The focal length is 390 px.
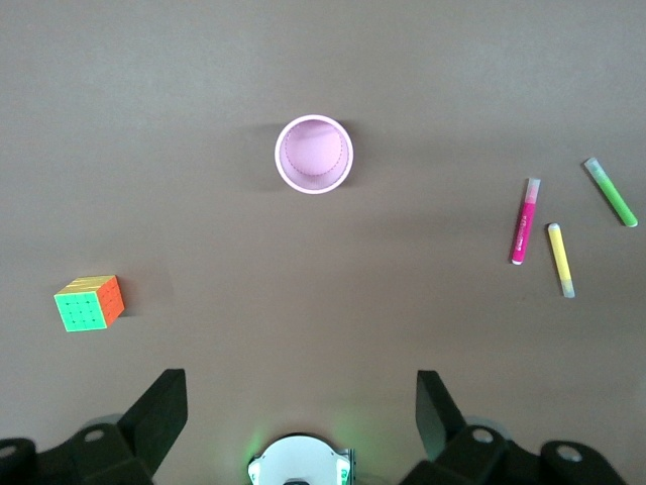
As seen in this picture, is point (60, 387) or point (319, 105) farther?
point (60, 387)

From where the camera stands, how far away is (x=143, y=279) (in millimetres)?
596

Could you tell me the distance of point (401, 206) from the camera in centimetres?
57.2

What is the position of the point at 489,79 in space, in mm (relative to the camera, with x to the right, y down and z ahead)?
(218, -224, 519)

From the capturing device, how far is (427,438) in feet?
0.43

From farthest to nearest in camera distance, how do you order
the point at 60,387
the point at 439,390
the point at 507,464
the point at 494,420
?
1. the point at 494,420
2. the point at 60,387
3. the point at 439,390
4. the point at 507,464

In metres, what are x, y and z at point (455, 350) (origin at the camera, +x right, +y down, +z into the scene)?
(0.219, 0.174, 0.658)

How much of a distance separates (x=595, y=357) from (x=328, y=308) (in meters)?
0.47

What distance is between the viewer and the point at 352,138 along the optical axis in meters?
0.54

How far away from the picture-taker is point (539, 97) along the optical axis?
52.8 cm

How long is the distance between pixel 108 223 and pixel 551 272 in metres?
0.68

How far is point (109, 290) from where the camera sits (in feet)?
1.87

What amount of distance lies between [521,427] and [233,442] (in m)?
0.53

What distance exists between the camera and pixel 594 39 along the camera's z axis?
19.95 inches

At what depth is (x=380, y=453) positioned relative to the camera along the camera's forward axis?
2.389ft

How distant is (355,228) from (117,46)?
39.3 centimetres

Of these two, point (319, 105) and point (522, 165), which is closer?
point (319, 105)
